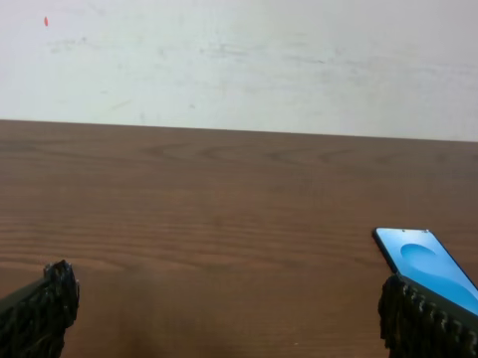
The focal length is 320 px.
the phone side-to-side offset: right by 208 millimetres
